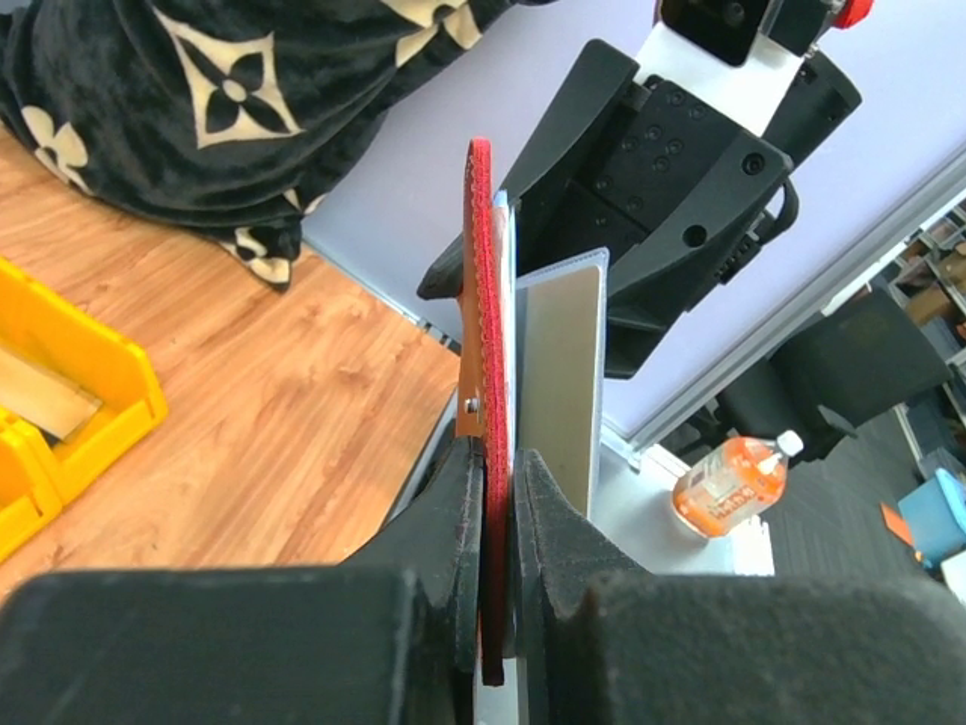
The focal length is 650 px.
Prompt: I'd like the real length of the bottle, please. Answer in cm. Round it. Return JSON.
Response: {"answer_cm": 20}

Prompt: Does the width of the bottle exceed 5 cm? Return JSON.
Response: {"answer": true}

